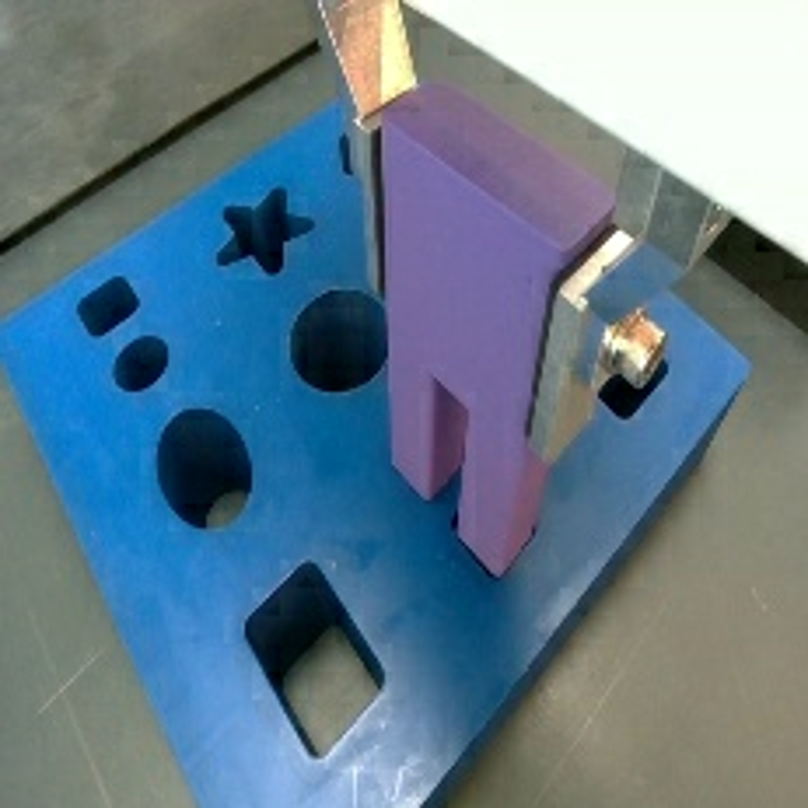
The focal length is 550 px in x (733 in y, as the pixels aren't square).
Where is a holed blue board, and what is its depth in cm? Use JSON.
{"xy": [456, 645], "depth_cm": 17.8}
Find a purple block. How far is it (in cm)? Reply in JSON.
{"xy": [484, 218], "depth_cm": 12.2}
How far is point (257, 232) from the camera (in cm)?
27.1
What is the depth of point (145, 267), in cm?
24.7
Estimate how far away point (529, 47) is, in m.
0.079
